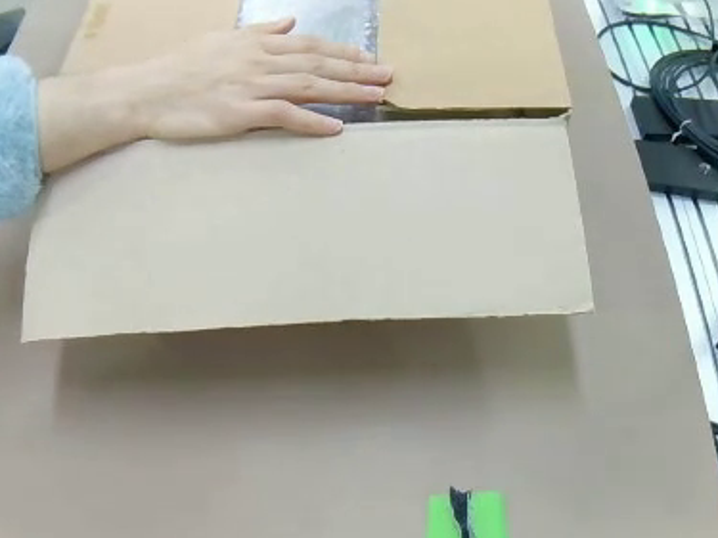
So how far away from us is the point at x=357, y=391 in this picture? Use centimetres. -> around 43.2 cm
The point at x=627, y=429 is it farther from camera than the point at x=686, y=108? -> no
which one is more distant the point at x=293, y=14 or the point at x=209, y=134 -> the point at x=293, y=14
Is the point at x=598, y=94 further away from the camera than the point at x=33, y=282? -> yes
